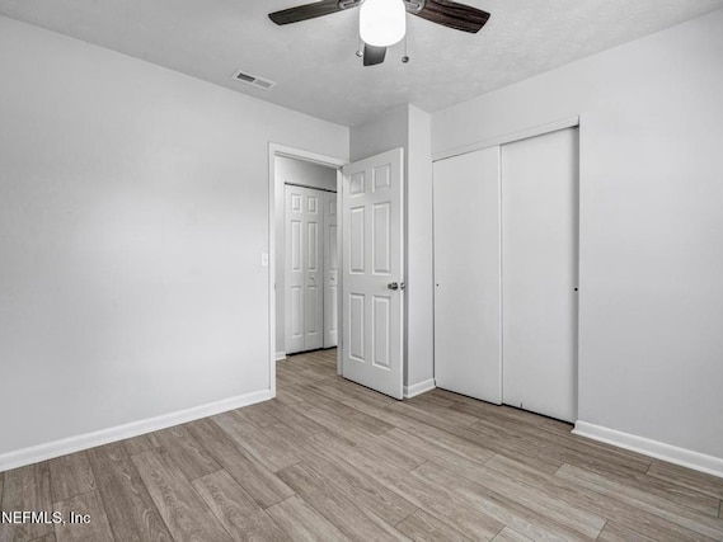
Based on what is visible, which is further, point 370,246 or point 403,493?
point 370,246

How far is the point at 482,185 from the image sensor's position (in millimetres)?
3089

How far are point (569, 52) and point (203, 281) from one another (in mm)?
2984

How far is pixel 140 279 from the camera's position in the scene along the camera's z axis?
8.11 feet

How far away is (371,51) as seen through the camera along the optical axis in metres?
1.82

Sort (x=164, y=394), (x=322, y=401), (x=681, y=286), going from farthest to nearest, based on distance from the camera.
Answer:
(x=322, y=401) > (x=164, y=394) > (x=681, y=286)

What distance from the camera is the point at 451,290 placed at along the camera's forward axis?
3313 mm

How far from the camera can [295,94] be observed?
2988 mm

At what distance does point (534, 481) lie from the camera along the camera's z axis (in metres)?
1.96

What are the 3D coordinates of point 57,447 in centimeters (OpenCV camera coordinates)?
(-182, 106, 216)

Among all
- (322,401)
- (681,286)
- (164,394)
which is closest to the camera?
(681,286)

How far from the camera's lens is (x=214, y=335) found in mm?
2824

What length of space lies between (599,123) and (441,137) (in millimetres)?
1252

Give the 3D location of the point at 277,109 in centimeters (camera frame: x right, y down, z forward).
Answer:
(-73, -141, 318)

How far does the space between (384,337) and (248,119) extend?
218 centimetres

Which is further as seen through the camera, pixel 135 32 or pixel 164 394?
pixel 164 394

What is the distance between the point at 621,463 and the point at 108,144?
370 centimetres

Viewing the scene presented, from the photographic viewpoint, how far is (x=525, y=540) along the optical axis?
1541mm

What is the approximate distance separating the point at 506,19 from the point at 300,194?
3.05m

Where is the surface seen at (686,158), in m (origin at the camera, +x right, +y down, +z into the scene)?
(1.85, -0.64, 2.12)

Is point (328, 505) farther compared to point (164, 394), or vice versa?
point (164, 394)

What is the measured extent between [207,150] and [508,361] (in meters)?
2.90

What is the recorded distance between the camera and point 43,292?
2130mm
